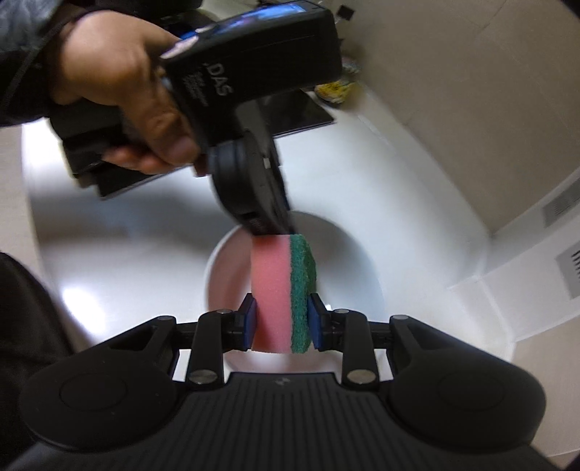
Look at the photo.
The spot at (402, 220) is how far from the camera? Tell me briefly. -> Relative to the camera, the spot at (402, 220) sits at a depth of 408 mm.
Depth estimate for the spot at (279, 338), please. Tell me briefly. -> The camera is separated from the spot at (279, 338) by 128 mm.
How much is the distance from the spot at (402, 220) to the bowl at (347, 264)? Tell me briefly. -> Measured point to point, the spot at (402, 220) and the bowl at (347, 264) are 191 mm apart.
